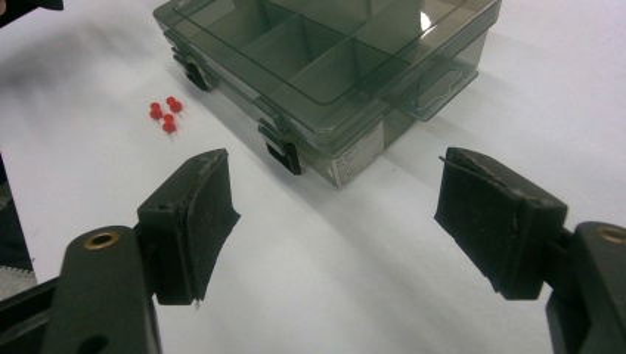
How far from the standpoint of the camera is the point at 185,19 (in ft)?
0.753

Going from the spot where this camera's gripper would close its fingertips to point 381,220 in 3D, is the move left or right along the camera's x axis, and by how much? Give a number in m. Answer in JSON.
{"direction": "right", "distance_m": 0.026}

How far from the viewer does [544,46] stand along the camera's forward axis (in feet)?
0.672

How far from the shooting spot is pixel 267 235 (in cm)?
17.1

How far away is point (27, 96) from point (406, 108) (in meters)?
0.363

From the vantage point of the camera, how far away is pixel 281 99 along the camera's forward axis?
0.519 feet

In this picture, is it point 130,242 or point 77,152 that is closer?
point 130,242

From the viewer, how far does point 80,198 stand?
8.64 inches

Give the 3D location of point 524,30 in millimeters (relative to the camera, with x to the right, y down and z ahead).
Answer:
(144, -100, 216)

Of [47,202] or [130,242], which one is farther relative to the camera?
[47,202]

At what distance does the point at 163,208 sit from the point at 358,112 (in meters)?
0.098

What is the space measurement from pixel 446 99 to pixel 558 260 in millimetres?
101

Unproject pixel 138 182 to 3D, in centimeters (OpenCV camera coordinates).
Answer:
(-11.8, 0.4, 21.6)

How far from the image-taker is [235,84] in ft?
0.613

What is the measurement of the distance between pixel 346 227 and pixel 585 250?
109mm

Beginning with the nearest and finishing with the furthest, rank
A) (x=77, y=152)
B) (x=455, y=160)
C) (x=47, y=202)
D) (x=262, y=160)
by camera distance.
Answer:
(x=455, y=160) < (x=262, y=160) < (x=47, y=202) < (x=77, y=152)

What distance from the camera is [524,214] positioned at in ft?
0.231

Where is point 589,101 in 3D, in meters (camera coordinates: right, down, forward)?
(0.152, -0.042, 0.175)

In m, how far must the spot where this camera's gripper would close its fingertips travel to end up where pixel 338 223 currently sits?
0.057

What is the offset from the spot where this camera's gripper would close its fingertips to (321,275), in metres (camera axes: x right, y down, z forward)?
(-0.005, 0.041, 0.041)

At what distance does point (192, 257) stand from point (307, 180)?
0.379 feet

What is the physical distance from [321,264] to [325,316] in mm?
24

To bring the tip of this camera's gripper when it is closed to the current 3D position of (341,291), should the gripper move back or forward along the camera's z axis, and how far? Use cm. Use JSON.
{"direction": "forward", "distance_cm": 3.4}

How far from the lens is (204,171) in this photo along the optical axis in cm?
8.6

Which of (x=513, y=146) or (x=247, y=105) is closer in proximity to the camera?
(x=513, y=146)

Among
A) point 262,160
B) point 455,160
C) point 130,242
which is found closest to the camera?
point 130,242

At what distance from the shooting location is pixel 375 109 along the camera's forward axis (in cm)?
15.0
